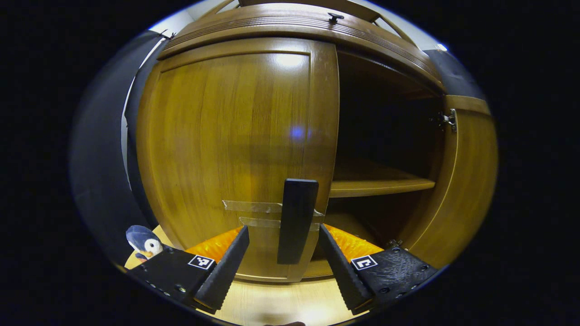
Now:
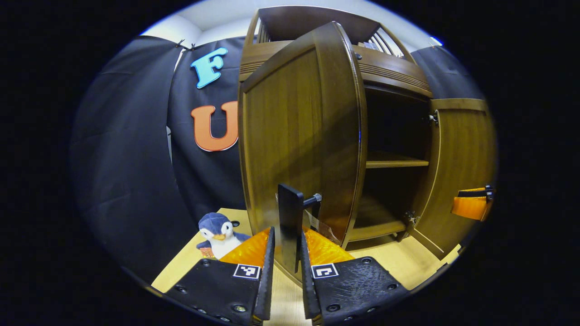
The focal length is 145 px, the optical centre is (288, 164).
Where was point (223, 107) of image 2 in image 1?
hidden
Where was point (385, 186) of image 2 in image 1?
[364, 203]
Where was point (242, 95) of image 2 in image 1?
[156, 76]
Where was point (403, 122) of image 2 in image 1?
[398, 123]
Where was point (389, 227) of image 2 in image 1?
hidden
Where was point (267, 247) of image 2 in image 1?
on the gripper
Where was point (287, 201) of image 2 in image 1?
on the gripper
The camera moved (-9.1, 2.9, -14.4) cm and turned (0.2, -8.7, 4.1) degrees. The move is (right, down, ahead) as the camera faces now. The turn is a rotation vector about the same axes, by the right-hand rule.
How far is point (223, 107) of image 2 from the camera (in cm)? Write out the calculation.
In image 1: hidden, so can't triangulate
Depth ≈ 64.2 cm
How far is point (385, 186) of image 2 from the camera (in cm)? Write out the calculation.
In image 1: (364, 203)
Lens distortion: too large to triangulate
Depth ≈ 57.1 cm
